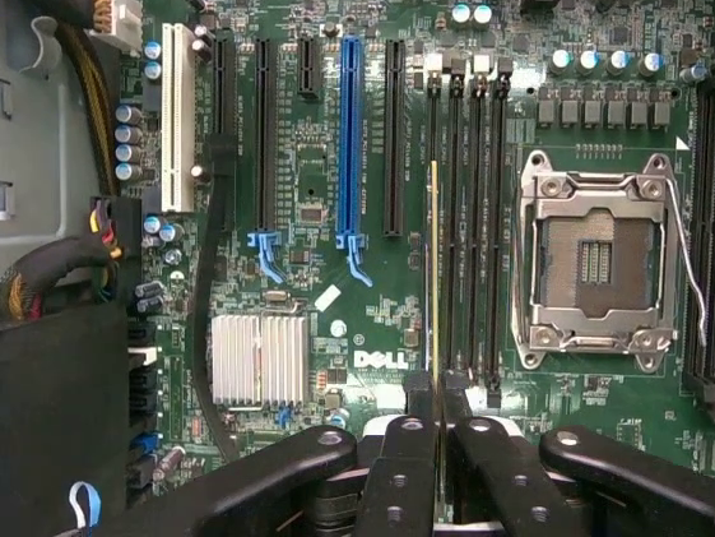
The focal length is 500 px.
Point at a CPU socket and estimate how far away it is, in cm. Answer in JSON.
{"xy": [595, 234], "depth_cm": 23.2}
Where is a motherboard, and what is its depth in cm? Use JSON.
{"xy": [500, 142], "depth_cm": 23.3}
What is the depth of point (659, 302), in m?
0.233
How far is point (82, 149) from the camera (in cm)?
22.9
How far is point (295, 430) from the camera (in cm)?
24.7
